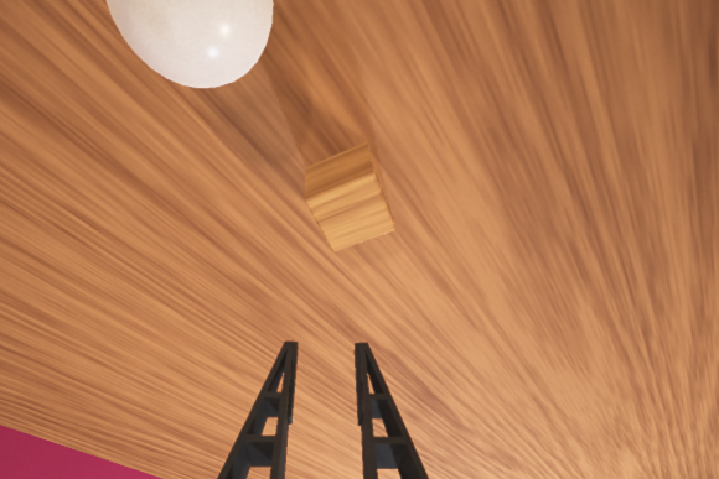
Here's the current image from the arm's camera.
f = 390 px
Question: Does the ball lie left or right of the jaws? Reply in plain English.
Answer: I'd say left.

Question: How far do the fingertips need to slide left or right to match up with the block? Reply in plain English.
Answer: From here, 7 millimeters right.

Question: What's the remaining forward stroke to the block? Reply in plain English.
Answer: I'd say 48 millimeters.

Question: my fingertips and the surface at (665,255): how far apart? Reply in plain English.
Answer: Close to 184 millimeters.

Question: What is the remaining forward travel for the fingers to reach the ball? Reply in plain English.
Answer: The ball is 32 millimeters ahead.

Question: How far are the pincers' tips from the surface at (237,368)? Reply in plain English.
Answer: Roughly 148 millimeters.

